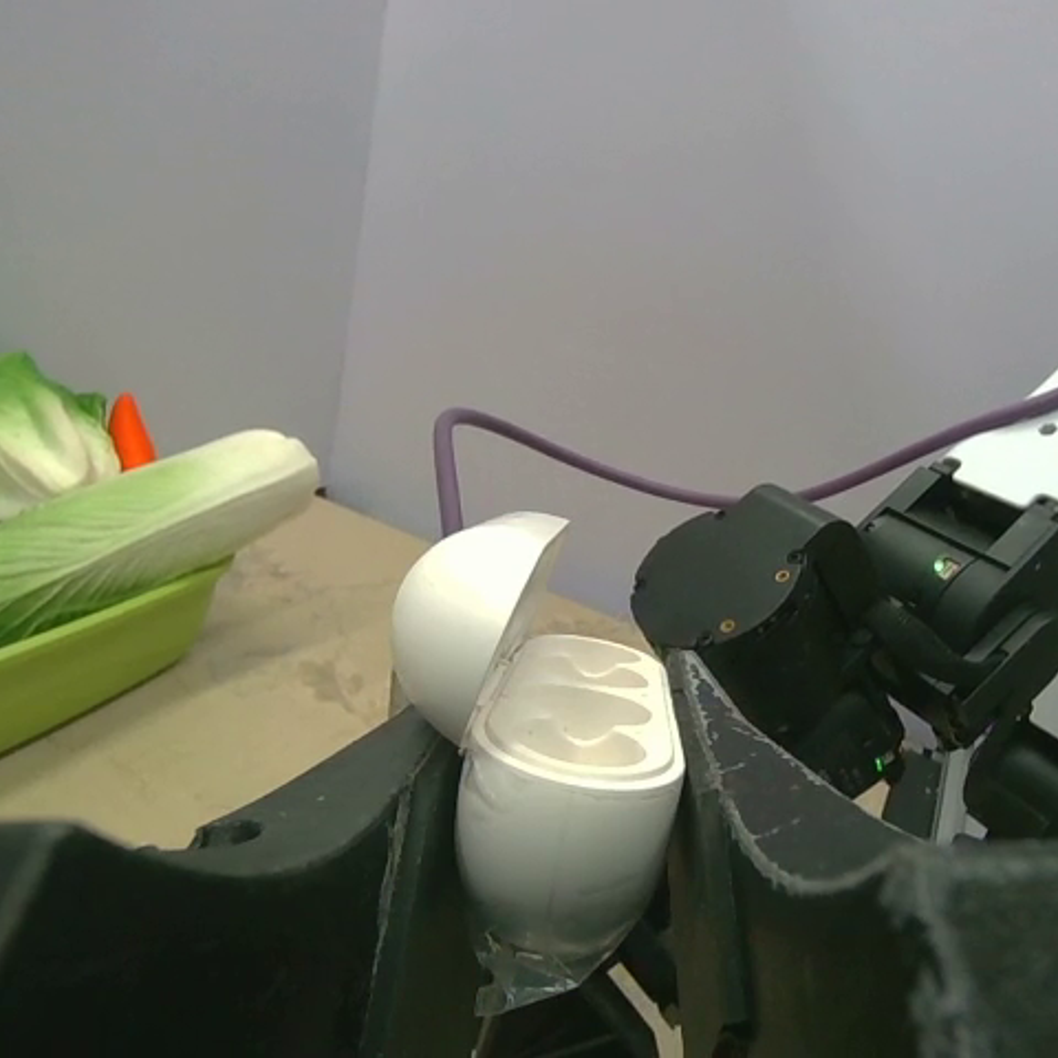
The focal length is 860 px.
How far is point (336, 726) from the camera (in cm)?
56.7
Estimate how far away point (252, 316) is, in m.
0.84
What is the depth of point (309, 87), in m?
0.81
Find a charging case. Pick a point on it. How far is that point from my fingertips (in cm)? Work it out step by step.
Where the fingertips would meet: pixel (583, 678), depth ≈ 14.8 cm
Charging case: pixel (560, 721), depth ≈ 10.6 cm
Ahead = object depth − fingertip depth = 10.6 − 14.8 = -4.2 cm
Right of the fingertips ≈ -0.1 cm
Down from the fingertips ≈ -0.1 cm
Total distance = √(ahead² + right² + down²) = √((-4.2)² + (-0.1)² + (-0.1)²) = 4.2 cm
